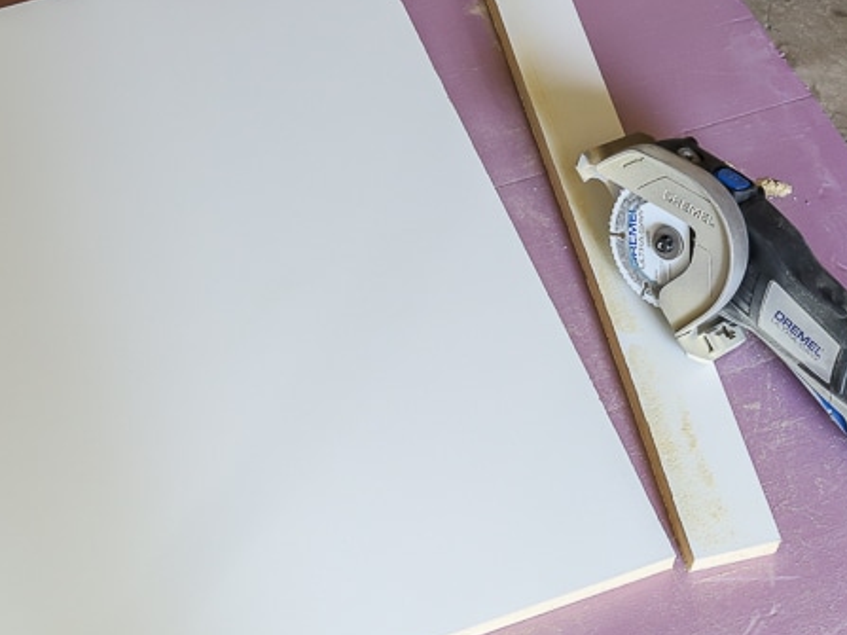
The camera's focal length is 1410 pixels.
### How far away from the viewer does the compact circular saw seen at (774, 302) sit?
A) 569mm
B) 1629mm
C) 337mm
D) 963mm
D

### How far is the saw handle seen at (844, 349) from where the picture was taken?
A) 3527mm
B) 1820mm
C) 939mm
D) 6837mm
C

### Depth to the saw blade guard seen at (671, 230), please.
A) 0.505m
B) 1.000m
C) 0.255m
B

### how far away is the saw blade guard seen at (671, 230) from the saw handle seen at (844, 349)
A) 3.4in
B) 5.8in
B

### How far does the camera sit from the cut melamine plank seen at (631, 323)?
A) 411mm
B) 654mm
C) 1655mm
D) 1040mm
D

